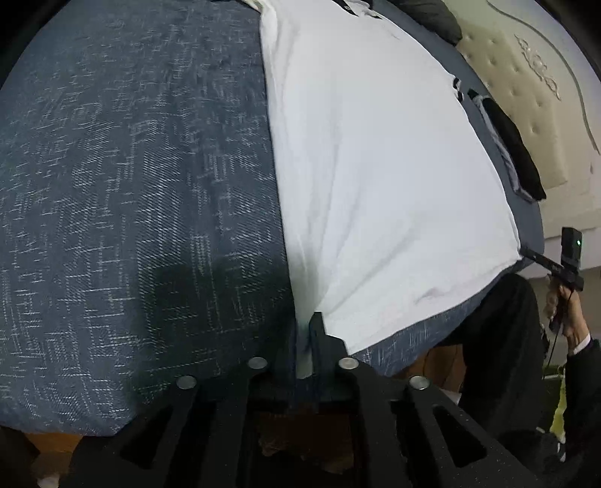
Query: I want to know how far point column 189, row 140 is from the camera. In mm, please. Format: JSON
Result: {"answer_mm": 117}
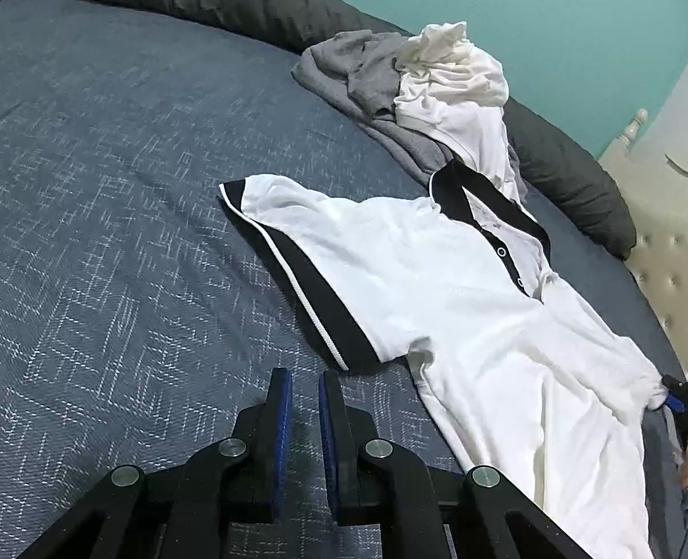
Query: I want to know how far point column 41, row 233 is from the camera. In mm, please. Format: JSON
Result: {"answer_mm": 114}
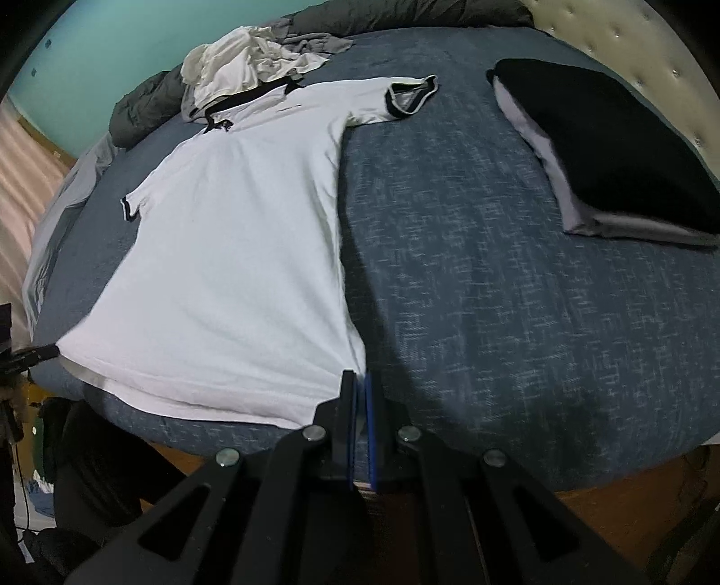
Query: I want to know how far point column 328, row 73 is from the camera. In mm, please. Format: JSON
Result: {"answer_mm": 470}
